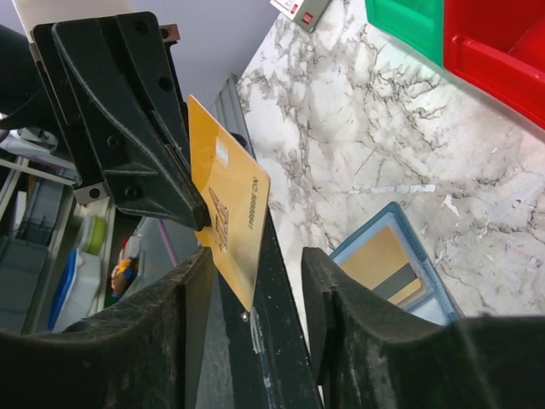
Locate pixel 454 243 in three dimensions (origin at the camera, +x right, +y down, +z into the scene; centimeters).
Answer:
(12.2, 2.6, 24.4)

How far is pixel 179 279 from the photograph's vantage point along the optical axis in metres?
0.105

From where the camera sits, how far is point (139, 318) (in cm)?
7.6

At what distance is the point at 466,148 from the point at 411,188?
4.8 centimetres

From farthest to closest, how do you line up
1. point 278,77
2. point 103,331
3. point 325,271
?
point 278,77
point 325,271
point 103,331

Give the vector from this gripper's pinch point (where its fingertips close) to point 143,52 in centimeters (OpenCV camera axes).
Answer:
(-6.2, -9.9, 4.4)

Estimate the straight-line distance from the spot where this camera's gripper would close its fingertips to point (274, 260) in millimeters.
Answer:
269

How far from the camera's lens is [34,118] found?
0.258m

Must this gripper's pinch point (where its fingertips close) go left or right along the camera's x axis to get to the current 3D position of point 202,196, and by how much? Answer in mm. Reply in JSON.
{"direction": "left", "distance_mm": 25}

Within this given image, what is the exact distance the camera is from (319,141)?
0.409 metres

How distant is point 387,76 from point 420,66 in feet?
0.122

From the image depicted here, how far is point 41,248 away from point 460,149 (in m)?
2.376

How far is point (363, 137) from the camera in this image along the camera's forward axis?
35.1 cm

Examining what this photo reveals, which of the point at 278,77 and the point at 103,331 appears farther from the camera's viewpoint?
the point at 278,77

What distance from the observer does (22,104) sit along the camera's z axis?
24.7 centimetres

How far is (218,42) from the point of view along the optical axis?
666mm

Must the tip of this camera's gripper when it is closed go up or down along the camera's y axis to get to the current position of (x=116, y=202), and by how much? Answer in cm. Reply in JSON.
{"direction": "up", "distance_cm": 2.1}

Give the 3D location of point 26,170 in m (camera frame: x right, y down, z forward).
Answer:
(-1.684, -0.231, 2.523)

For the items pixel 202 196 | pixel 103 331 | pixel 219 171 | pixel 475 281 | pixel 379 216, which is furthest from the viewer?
pixel 379 216

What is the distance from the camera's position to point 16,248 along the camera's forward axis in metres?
2.040

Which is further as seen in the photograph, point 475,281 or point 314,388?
point 314,388

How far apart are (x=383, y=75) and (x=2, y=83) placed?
1.003 ft

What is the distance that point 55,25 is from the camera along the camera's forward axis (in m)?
0.177

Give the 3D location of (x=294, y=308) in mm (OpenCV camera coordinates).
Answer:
(22, 102, 364)

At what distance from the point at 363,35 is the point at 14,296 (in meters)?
2.126

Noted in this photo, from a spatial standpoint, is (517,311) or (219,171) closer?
(219,171)

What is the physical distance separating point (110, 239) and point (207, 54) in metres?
2.058
